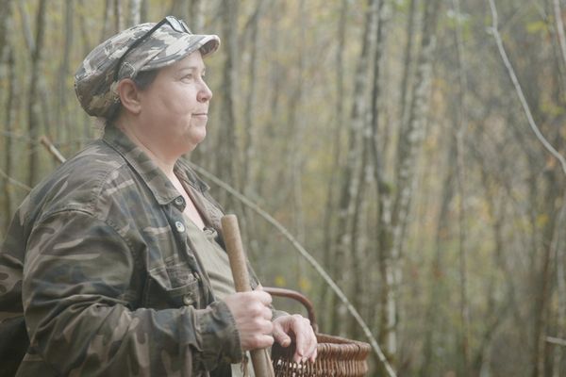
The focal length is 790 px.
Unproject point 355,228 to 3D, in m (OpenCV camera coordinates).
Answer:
(0.63, 0.35, 6.88)

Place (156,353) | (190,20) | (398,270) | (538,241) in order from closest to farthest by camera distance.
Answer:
1. (156,353)
2. (190,20)
3. (398,270)
4. (538,241)

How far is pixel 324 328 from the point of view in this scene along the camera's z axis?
948cm

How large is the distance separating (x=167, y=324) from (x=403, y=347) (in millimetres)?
8566

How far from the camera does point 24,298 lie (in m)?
2.05

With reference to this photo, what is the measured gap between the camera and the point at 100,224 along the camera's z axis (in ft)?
6.88

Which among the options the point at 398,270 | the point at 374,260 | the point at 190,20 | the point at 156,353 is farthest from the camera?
the point at 374,260

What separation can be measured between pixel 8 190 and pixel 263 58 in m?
9.34

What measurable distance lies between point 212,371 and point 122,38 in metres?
1.05

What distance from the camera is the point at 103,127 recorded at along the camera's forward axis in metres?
2.58

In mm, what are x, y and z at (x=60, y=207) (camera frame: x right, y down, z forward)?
(-589, 51, 2096)

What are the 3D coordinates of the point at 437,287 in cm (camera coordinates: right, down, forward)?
(214, 138, 1095)

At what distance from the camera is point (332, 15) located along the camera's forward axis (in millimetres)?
10250

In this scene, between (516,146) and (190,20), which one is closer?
(190,20)

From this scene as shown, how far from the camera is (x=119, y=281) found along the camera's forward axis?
2098 millimetres

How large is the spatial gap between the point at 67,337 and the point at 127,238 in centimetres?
31

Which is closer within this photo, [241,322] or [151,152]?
[241,322]

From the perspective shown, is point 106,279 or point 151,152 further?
point 151,152

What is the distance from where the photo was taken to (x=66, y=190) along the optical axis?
7.04 feet

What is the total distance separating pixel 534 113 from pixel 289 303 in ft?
16.3

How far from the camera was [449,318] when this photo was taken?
1180cm

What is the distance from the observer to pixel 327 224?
9.88m

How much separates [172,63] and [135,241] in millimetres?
592
